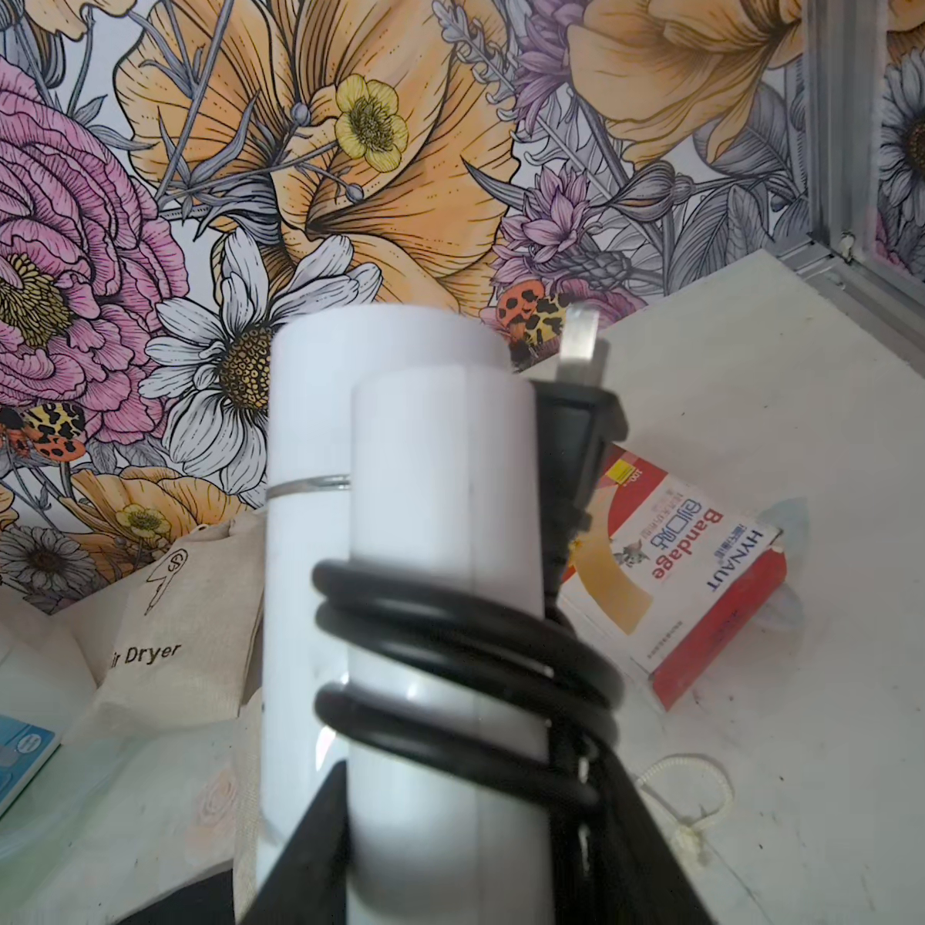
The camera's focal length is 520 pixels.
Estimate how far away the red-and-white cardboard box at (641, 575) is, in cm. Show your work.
True size ≈ 9.8 cm
Edge pixels: (595, 628), (710, 499)
Size in the image = √((710 − 595)² + (628 − 499)²) = 173 px
Distance from the camera = focal length × true size ÷ size in the image = 520 × 9.8 ÷ 173 = 29.5 cm
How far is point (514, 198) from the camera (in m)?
0.479
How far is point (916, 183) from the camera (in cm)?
41.6
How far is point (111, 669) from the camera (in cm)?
44.1
